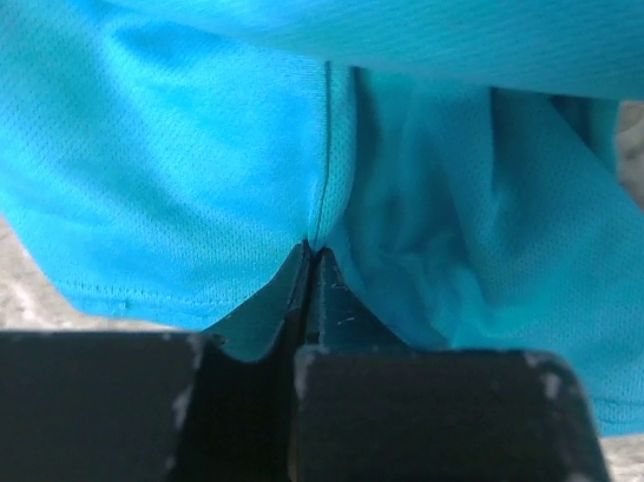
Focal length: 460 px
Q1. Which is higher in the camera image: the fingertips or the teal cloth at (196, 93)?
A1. the teal cloth at (196, 93)

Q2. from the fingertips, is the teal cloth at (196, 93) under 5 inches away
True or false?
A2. true

